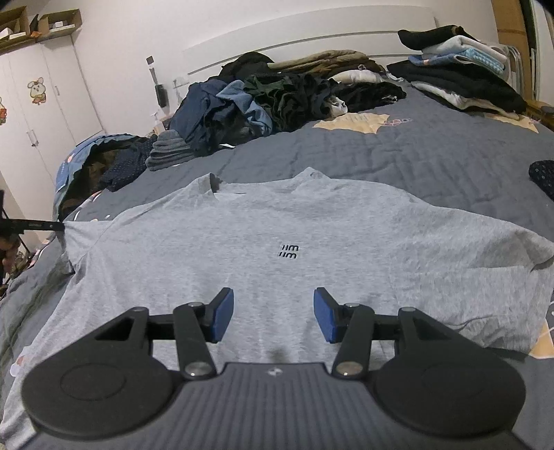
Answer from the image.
<question>Need depth of the grey T-shirt at [277, 242] from the camera. Round it.</question>
<answer>0.30 meters</answer>
<question>Straight-line distance, the grey T-shirt at [277, 242] to the dark grey bedspread at [433, 152]? Round it.</question>
<answer>0.34 meters</answer>
<question>How much distance separates the camera from the dark grey bedspread at [433, 152]? Round it.</question>
<answer>0.39 meters</answer>
